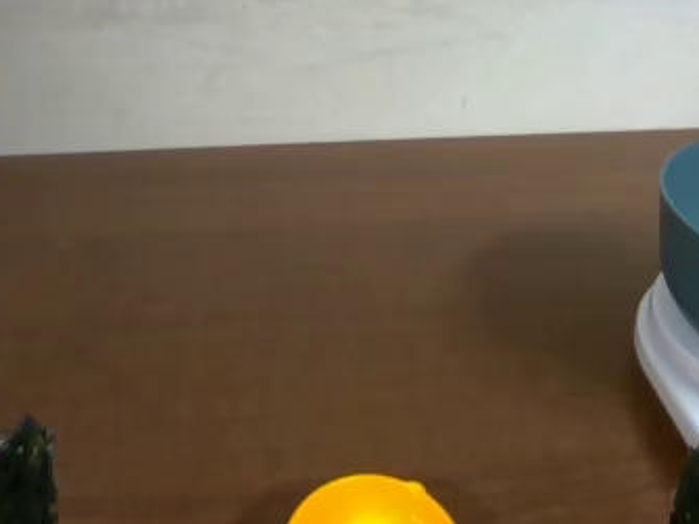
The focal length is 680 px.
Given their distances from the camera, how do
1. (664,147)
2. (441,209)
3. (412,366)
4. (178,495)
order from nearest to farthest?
(178,495) → (412,366) → (441,209) → (664,147)

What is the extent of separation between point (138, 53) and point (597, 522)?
499 millimetres

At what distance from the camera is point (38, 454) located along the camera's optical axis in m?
0.095

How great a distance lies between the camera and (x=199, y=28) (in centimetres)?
56.7

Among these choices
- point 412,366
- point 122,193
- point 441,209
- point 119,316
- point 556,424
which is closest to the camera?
point 556,424

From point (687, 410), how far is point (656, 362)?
0.032 metres

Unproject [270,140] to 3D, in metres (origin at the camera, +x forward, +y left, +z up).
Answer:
(0.622, 0.072, 0.111)

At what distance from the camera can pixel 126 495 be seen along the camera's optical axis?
0.987 ft

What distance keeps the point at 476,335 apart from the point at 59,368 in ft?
0.750

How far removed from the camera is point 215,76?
0.589 meters

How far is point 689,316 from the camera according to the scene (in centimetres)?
29.9

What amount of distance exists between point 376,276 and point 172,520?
0.656 feet

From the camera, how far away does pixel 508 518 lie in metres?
0.283

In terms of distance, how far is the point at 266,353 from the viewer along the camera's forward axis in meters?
0.377

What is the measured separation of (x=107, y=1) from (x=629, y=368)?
48.1cm

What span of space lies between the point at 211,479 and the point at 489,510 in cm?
12.2

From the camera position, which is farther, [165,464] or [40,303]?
[40,303]

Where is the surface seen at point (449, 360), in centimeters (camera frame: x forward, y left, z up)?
(36.6, -5.4, -5.3)

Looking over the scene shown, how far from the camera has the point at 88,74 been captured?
1.921 ft

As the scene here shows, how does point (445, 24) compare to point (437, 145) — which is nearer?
point (445, 24)

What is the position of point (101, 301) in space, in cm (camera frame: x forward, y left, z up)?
(42.4, 15.2, -2.4)

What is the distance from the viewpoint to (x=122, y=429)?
0.334m
